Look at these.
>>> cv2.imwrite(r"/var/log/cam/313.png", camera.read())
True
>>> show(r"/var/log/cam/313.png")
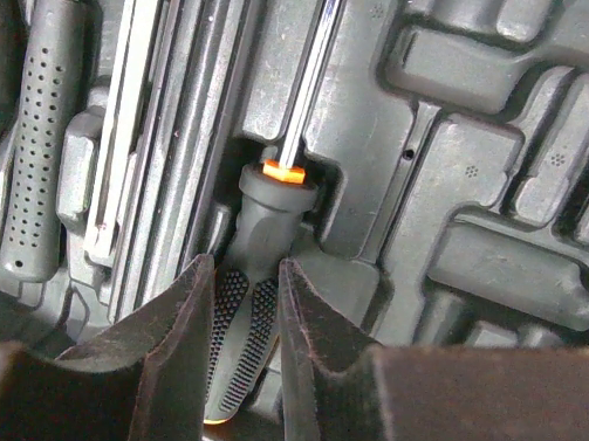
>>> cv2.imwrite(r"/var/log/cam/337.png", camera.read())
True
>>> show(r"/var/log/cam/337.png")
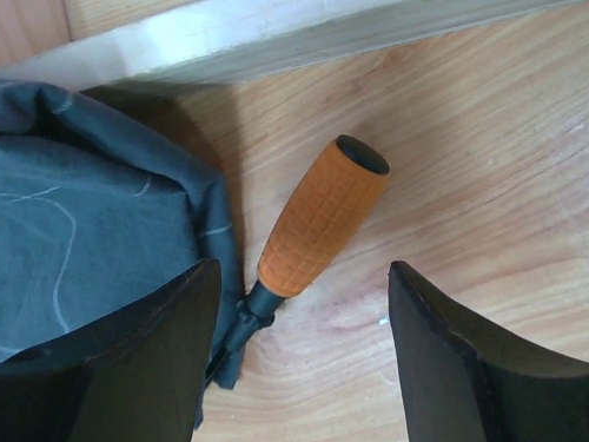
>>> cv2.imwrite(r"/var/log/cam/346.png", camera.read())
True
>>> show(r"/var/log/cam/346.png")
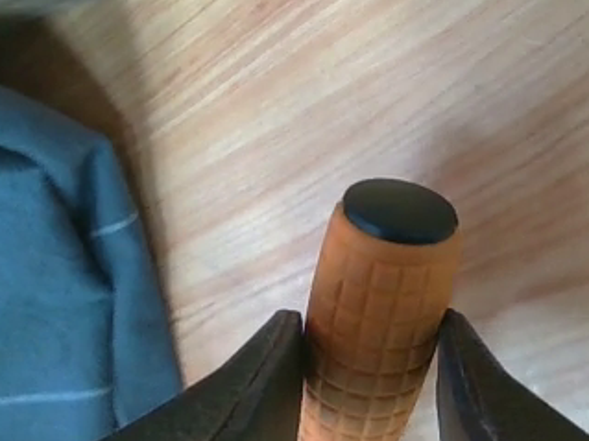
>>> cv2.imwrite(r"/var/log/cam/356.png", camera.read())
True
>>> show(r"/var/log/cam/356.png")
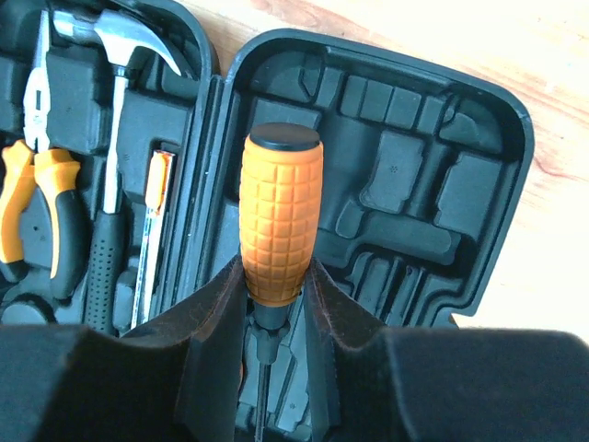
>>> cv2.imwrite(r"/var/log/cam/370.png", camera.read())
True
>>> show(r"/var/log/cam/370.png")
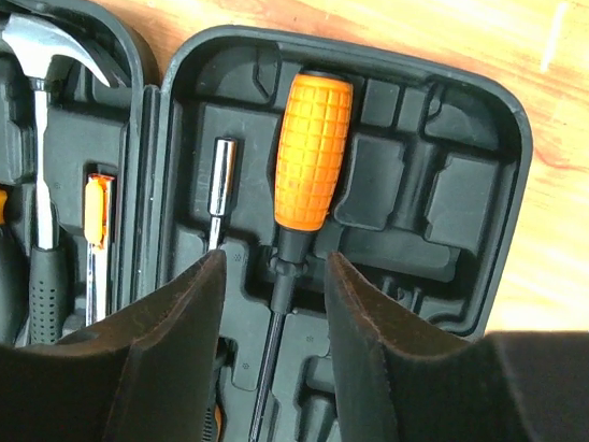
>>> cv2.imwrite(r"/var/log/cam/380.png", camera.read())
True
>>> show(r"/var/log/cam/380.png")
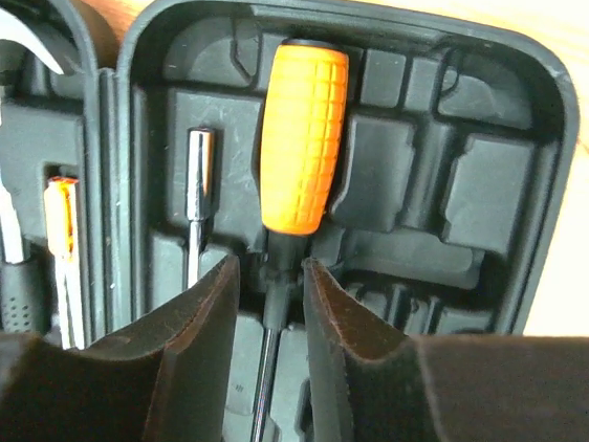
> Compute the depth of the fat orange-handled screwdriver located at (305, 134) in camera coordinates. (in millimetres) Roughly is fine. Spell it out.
one hundred thirty-one millimetres
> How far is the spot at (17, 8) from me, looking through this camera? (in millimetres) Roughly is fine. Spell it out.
one hundred forty-two millimetres
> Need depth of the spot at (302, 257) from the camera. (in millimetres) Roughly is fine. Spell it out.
one hundred fifty-six millimetres
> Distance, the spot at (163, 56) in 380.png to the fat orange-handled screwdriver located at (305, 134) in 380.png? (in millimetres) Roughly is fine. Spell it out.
fifty-nine millimetres
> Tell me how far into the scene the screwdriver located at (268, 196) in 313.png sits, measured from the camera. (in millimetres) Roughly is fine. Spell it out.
one hundred twenty-seven millimetres
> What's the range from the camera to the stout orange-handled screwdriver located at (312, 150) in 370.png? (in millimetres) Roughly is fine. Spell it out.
one hundred sixty-three millimetres
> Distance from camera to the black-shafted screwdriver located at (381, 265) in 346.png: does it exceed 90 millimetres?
yep
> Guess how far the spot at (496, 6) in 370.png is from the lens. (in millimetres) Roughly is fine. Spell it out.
one hundred sixty-seven millimetres
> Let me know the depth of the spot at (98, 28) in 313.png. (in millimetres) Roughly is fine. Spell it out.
one hundred forty-three millimetres
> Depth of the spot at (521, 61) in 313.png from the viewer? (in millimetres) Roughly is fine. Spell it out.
one hundred twenty-four millimetres
